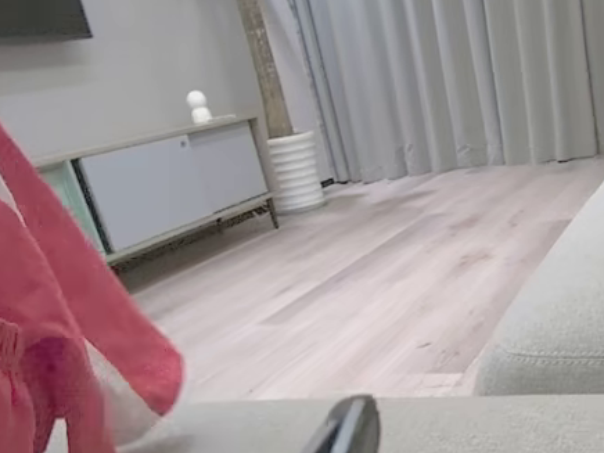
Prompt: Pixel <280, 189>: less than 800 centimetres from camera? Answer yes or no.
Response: yes

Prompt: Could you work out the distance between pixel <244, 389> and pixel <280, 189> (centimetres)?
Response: About 199.8 centimetres.

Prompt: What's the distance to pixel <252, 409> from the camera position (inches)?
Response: Maybe 19.5 inches.

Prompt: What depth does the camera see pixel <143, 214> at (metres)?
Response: Depth: 2.659 metres.

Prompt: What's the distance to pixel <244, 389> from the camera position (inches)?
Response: About 59.9 inches from the camera.

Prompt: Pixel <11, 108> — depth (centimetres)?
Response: Roughly 273.3 centimetres from the viewpoint.

